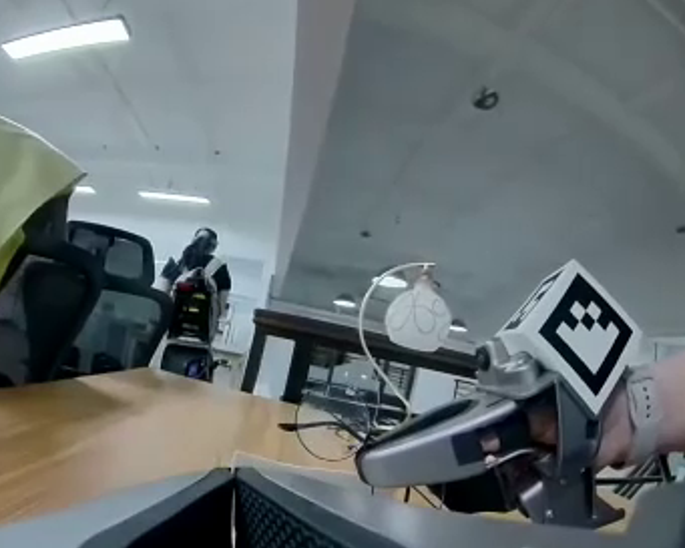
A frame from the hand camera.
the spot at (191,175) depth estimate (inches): 184.9
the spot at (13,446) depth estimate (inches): 5.7
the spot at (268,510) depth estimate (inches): 2.8
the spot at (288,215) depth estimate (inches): 120.2
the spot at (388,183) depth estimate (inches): 164.0
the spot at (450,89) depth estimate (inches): 108.2
